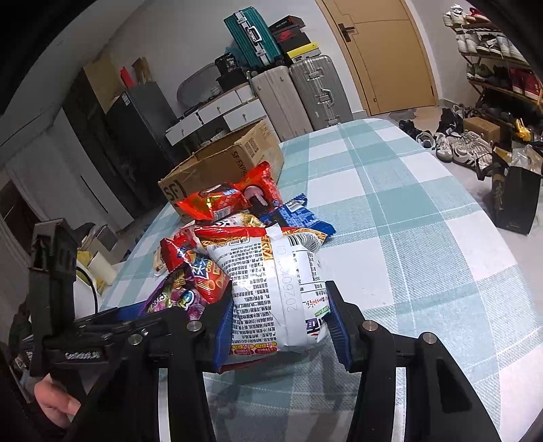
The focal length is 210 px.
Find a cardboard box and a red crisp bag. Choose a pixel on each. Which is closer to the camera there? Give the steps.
Cardboard box: at (225, 160), depth: about 30.8 cm
Red crisp bag: at (217, 201), depth: about 26.1 cm
Depths: 26.1 < 30.8
Closer to the camera: red crisp bag
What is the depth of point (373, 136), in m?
0.402
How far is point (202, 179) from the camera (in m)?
0.342
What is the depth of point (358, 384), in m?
0.114
